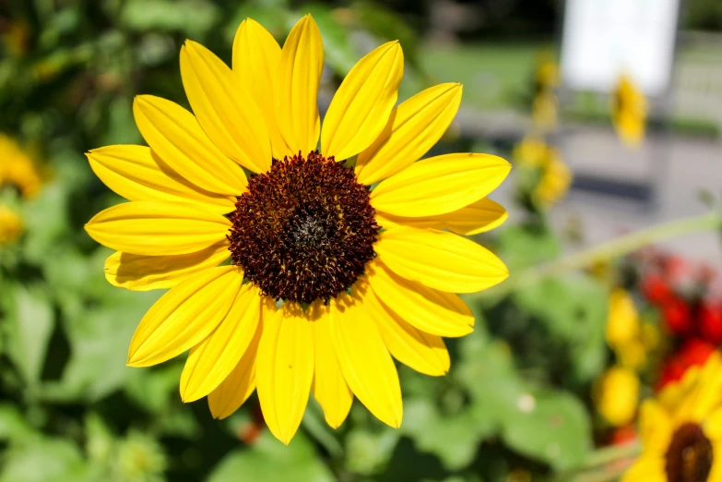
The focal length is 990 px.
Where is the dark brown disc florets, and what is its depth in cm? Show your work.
Position in the image: (303, 229)
Opposite edges: (261, 290), (349, 168)
Size in the image = √((349 - 261)² + (290 - 168)²) = 150 px
Real size ≈ 4.1 cm
Depth = focal length × real size / size in the image = 990 × 4.1 / 150 = 27.1 cm
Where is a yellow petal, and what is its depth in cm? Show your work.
Position in the image: (150, 177)
Opposite edges: (86, 155), (231, 209)
Size in the image = √((231 - 86)² + (209 - 155)²) = 155 px
Real size ≈ 3.9 cm
Depth = focal length × real size / size in the image = 990 × 3.9 / 155 = 24.9 cm
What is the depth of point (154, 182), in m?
0.25
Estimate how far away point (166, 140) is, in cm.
24.8
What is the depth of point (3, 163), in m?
0.39
